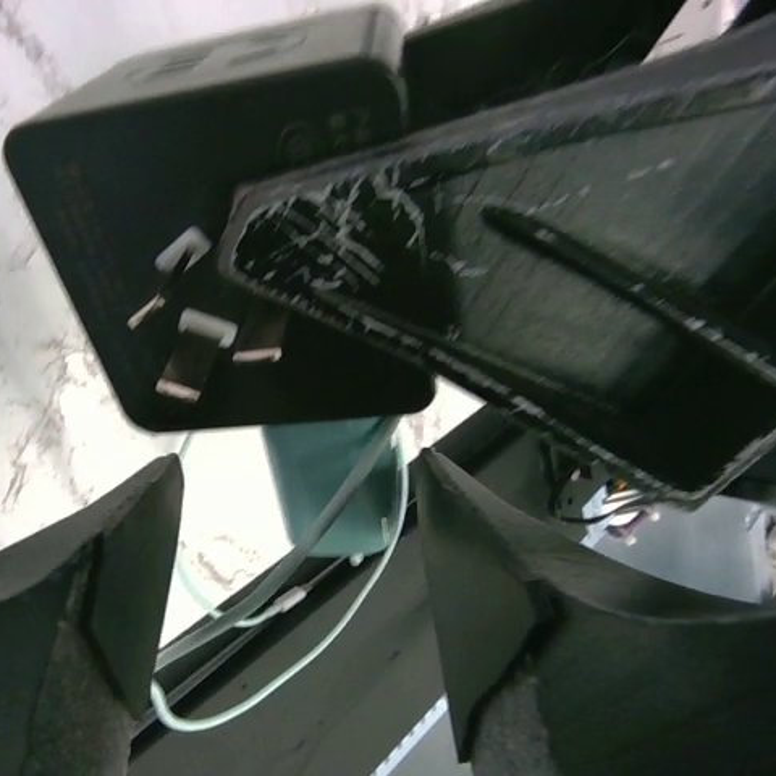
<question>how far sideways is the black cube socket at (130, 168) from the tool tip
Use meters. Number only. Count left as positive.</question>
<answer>0.023</answer>
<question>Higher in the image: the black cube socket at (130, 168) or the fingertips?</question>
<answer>the black cube socket at (130, 168)</answer>
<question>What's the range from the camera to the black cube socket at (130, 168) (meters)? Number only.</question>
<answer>0.090</answer>
